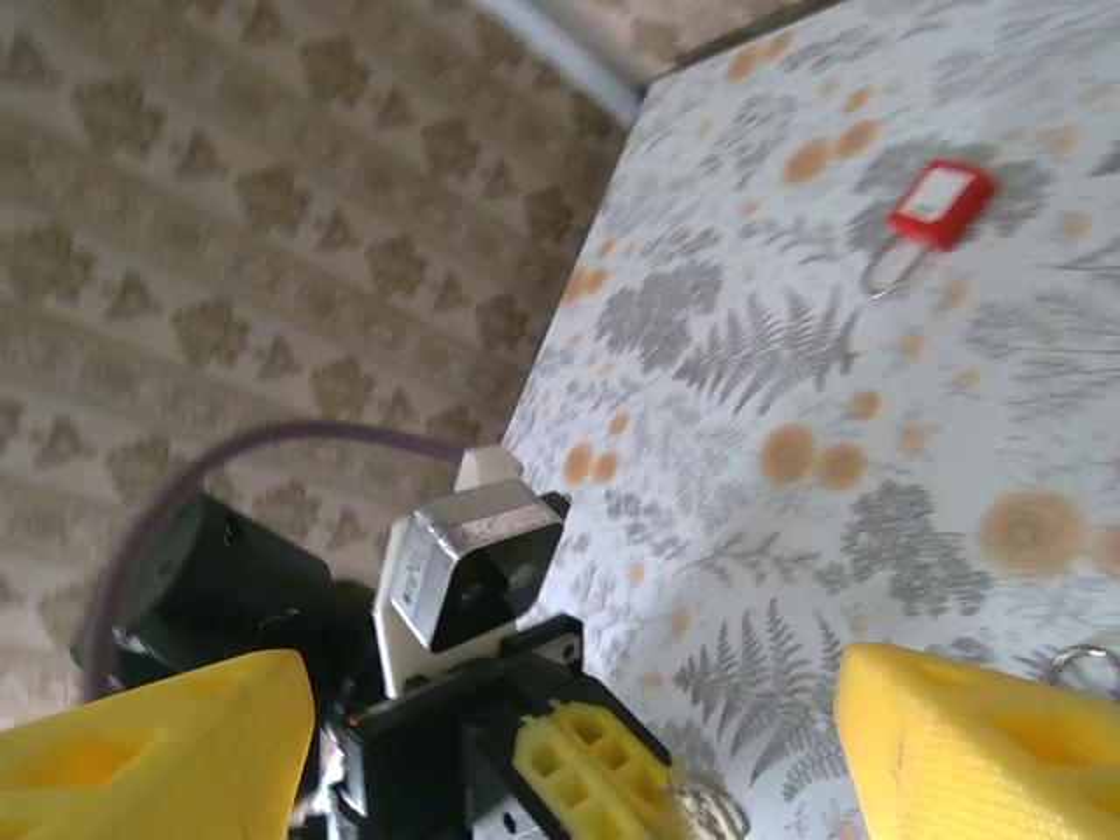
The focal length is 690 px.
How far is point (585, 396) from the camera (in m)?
0.64
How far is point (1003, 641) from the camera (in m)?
0.30
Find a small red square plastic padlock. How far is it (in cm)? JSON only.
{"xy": [951, 191], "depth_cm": 38.8}
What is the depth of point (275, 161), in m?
0.66
